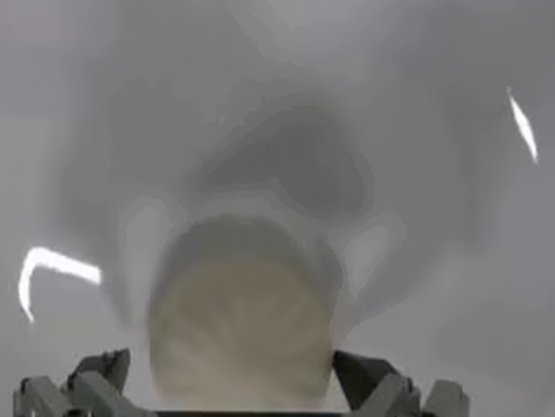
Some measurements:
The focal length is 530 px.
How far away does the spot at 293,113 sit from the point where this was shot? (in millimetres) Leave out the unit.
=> 239
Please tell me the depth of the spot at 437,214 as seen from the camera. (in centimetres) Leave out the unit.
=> 25.3
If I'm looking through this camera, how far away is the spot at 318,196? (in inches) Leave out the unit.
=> 9.6
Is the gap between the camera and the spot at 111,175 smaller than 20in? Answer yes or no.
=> yes
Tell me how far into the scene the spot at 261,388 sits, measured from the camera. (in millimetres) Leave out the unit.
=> 237
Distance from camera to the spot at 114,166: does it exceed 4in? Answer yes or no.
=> yes
